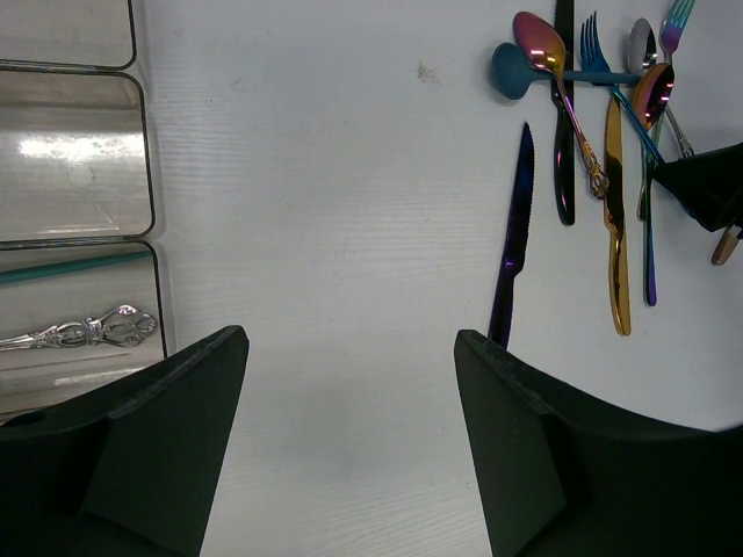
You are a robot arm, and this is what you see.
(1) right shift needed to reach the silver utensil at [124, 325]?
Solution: no
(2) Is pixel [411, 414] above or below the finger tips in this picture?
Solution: below
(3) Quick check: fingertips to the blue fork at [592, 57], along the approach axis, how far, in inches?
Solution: 11.7 inches
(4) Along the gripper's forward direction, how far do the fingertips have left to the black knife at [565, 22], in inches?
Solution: 12.1 inches
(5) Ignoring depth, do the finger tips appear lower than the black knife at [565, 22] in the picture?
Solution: yes
